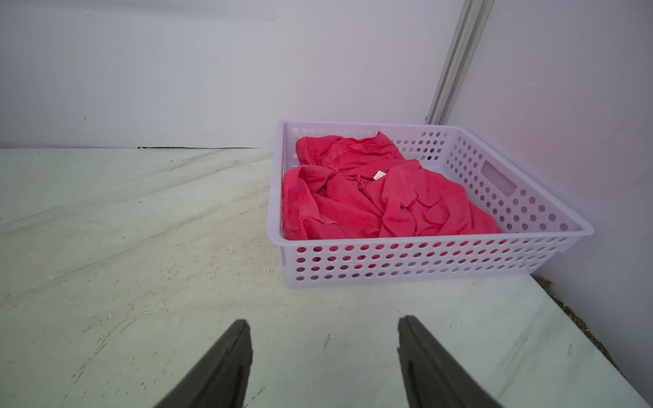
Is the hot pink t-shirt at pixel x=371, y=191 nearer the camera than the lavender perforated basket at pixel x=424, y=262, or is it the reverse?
the lavender perforated basket
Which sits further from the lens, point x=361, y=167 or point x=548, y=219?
point x=361, y=167
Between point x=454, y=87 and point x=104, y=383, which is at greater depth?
point x=454, y=87
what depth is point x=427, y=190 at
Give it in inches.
about 15.1 in
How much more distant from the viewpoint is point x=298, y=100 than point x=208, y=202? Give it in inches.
about 3.4 in
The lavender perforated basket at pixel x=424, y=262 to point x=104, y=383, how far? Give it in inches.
about 11.5 in
